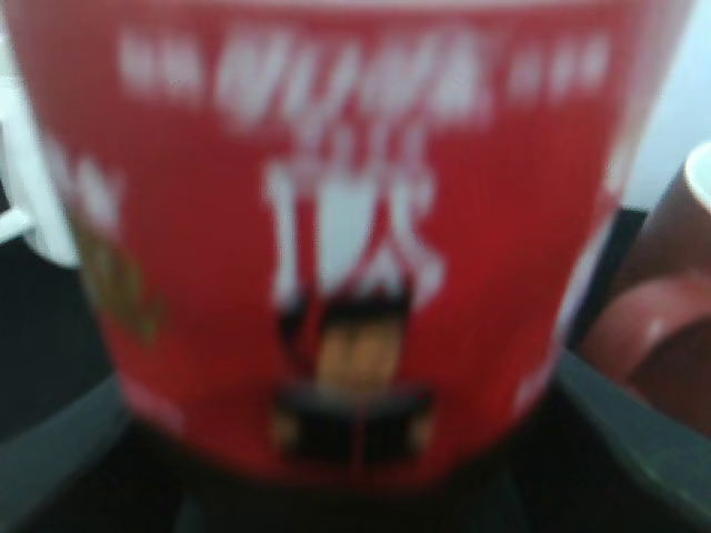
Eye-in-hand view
- Tell me which of the point at 87,313 and the point at 556,515 sits nearer to the lens. Tell me briefly.
- The point at 556,515, by the look of it.
- Tell me which of the point at 48,283 and the point at 61,439 sits nearer to the lens. Tell me briefly.
- The point at 61,439, by the look of it.
- What's the straight distance from the point at 556,515 over to the point at 87,313? Tell me briefly.
- Estimated: 14.3 cm.
- What distance is there between the point at 48,283 and the point at 61,439? Answer in a sentence.
- It's about 12.4 cm.
